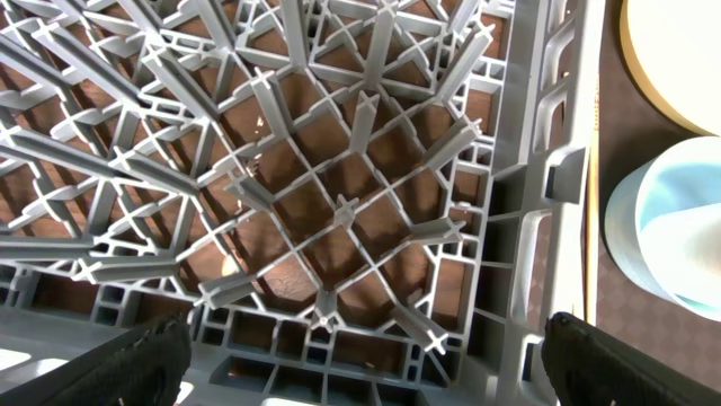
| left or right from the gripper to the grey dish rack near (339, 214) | Left. |
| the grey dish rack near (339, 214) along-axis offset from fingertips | 5 inches. |
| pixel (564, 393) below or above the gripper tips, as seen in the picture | Below. |
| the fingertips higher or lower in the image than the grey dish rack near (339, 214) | Lower. |
